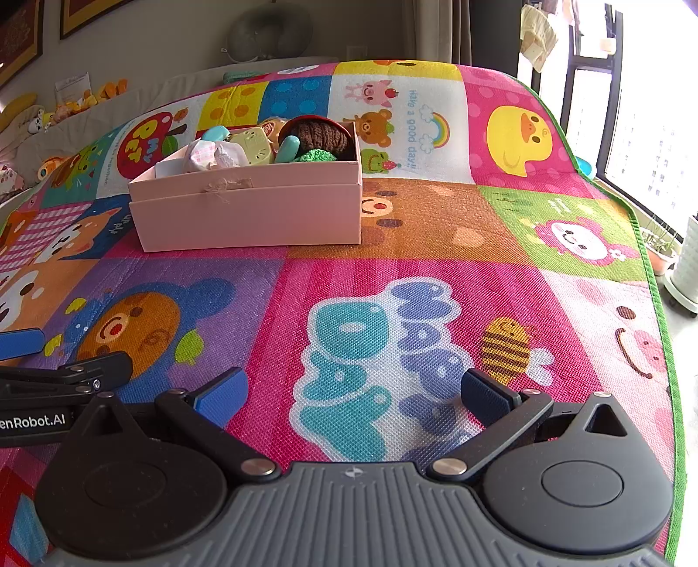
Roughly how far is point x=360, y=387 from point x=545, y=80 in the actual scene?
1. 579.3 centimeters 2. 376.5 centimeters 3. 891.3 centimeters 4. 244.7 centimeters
2.
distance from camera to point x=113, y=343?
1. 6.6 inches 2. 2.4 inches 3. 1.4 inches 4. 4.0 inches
1.
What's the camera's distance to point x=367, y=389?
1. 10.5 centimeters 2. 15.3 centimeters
2.
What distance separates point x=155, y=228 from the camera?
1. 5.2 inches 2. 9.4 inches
2.
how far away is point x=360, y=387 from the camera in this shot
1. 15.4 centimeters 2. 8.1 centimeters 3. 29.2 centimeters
1.
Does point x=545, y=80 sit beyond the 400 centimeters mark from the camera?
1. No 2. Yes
1.
